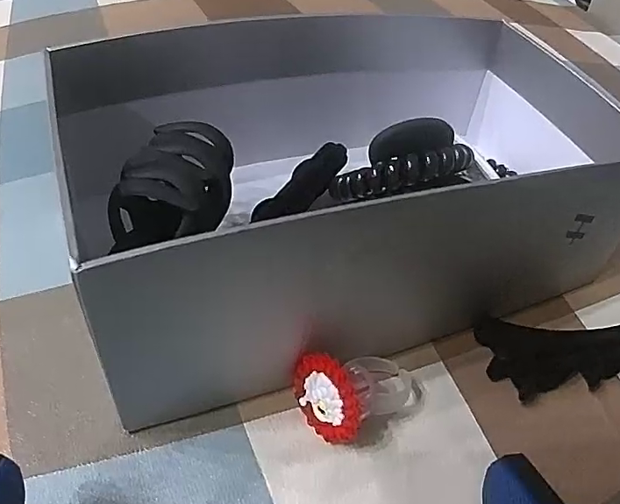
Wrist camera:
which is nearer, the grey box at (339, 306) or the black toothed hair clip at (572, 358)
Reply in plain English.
The grey box is closer.
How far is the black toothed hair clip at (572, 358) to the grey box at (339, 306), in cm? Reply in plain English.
Roughly 9.2 cm in a straight line.
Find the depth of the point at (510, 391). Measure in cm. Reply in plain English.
It's 15.8 cm away.
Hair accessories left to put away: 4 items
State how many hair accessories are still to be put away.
4 items
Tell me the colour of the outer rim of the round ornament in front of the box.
The outer rim is red.
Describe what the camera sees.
An open grey box holding several black hair accessories sits on a surface patterned with blue, brown and cream patches. In front of it lies a small round ornament attached to a clear piece, and another black toothed item lies to the right. Two dark blue tips show at the bottom edge of the view.
